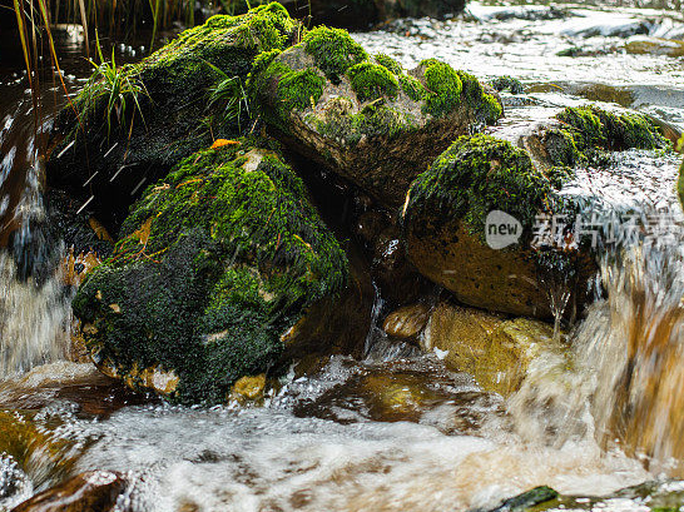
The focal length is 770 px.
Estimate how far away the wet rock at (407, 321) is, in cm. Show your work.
Edge pixels: (383, 321), (428, 321)
True size ≈ 18.3 cm
Size in the image = 428 − 383 = 45 px
Depth = focal length × true size ÷ size in the image = 770 × 18.3 ÷ 45 = 313.1 cm
